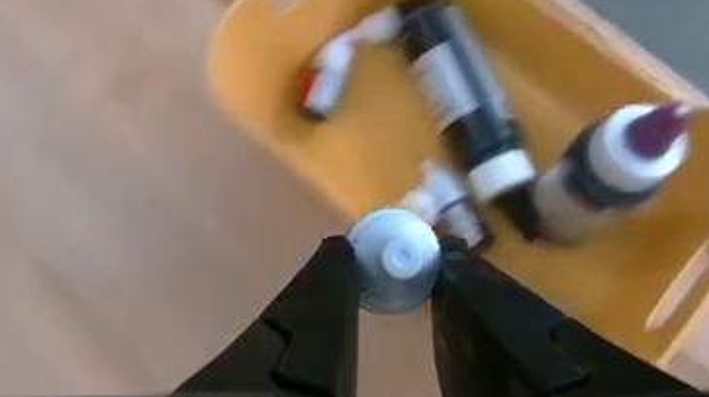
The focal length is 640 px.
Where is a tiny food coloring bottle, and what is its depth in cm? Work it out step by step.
Location: (390, 261)
Opposite edges: (387, 210), (408, 312)
Span in the image = √((408 - 387)² + (312 - 210)²) = 104 px
Physical span ≈ 1.6 cm
Depth = focal length × physical span / span in the image = 640 × 1.6 / 104 = 9.8 cm
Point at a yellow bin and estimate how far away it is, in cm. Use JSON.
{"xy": [255, 34], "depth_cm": 27.3}
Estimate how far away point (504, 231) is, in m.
0.296
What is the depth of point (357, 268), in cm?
9.2
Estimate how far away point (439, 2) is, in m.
0.306
